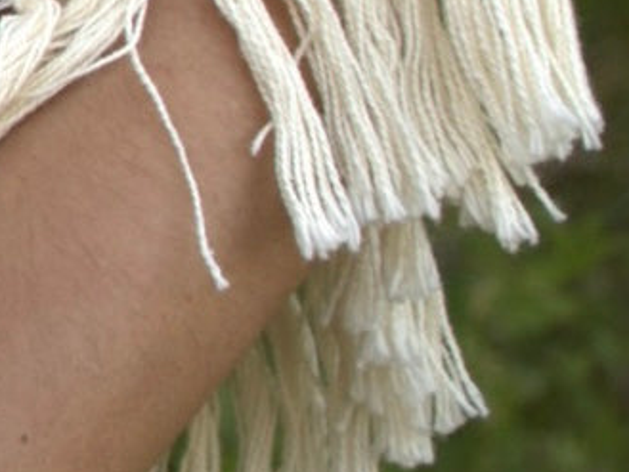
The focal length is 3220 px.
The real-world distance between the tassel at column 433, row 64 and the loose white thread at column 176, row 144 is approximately 2.8 inches.
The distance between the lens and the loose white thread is 29.5 inches.
